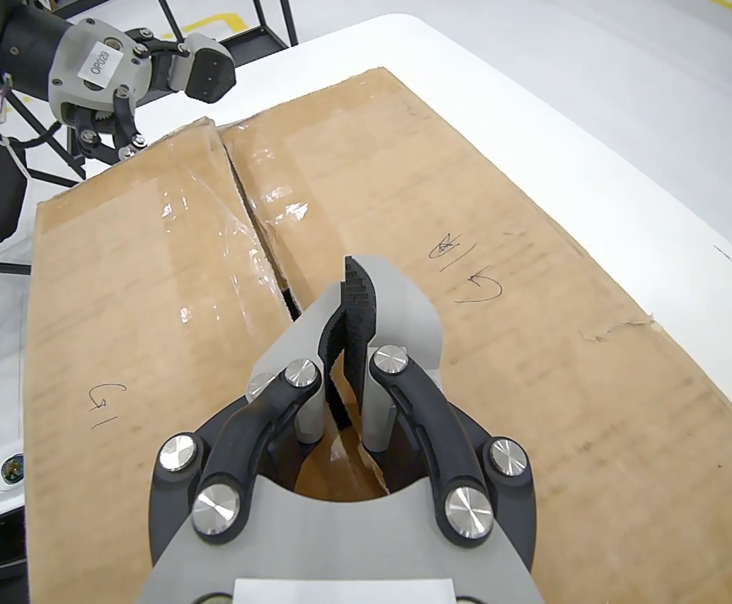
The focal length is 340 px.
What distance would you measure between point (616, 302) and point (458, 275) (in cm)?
6.1

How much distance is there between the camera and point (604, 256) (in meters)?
0.316

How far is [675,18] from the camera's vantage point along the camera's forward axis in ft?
5.063

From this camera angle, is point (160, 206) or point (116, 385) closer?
point (116, 385)

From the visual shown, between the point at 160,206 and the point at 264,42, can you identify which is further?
the point at 264,42

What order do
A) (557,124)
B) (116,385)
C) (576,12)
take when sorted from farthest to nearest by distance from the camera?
1. (576,12)
2. (557,124)
3. (116,385)

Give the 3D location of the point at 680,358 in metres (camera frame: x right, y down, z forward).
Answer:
(0.111, 0.021, 0.117)

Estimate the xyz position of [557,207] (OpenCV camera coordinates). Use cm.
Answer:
(19.6, -9.6, 34.6)

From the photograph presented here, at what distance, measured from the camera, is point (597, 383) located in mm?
118

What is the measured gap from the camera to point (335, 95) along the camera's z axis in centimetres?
20.4

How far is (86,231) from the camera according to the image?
172 millimetres

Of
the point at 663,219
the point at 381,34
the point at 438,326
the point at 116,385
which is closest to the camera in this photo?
the point at 438,326

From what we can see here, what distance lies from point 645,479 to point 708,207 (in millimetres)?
1463

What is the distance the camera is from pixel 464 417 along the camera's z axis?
8.3 centimetres

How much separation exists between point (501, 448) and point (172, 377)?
0.395 feet

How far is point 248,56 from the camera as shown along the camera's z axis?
1130 mm

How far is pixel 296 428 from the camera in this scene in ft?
0.281

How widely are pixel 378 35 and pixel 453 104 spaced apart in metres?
0.233

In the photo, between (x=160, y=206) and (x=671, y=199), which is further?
(x=671, y=199)

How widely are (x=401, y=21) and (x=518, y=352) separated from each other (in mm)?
660

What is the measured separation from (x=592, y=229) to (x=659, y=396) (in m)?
0.271

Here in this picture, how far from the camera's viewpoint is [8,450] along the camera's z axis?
0.551 meters

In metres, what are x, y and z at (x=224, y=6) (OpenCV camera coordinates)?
(-0.935, -1.909, 1.987)
